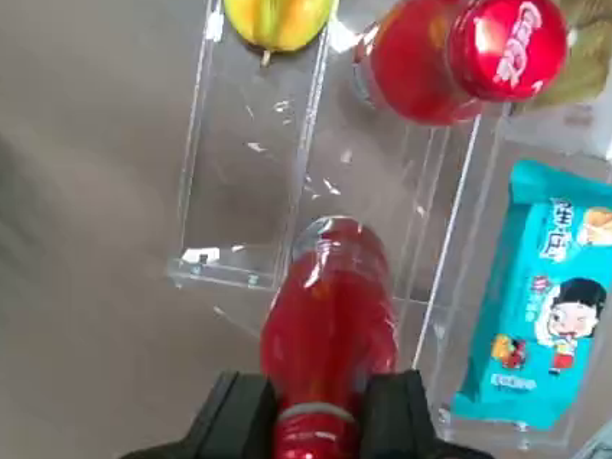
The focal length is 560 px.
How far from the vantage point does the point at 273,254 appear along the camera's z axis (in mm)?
418

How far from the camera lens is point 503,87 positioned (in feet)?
0.447

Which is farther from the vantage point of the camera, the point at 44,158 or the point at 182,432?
the point at 182,432

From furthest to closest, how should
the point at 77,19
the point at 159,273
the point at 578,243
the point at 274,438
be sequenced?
the point at 159,273 > the point at 77,19 > the point at 578,243 > the point at 274,438

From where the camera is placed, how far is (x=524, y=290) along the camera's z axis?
0.227 m

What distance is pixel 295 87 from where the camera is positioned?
1.276 ft

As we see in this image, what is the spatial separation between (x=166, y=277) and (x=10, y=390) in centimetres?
14.8

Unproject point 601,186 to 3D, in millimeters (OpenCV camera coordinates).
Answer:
(123, -18, 222)

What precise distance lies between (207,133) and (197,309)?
131 millimetres

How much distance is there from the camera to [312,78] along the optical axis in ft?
1.272

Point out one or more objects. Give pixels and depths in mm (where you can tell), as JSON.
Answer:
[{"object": "brown table", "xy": [20, 90], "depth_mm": 387}, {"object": "clear rack", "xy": [243, 175]}, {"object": "glossy teal foil-like snack packet", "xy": [534, 309], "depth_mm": 229}, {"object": "red drink bottle", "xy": [324, 370]}]

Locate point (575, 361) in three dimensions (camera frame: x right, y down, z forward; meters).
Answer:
(0.118, 0.058, 0.236)

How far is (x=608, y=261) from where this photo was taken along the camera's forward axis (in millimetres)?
226

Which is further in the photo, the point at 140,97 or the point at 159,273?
the point at 159,273

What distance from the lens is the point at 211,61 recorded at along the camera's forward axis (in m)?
0.384

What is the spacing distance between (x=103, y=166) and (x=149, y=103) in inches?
2.18

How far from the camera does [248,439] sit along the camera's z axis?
0.369 feet

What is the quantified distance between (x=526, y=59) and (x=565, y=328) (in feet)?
0.465
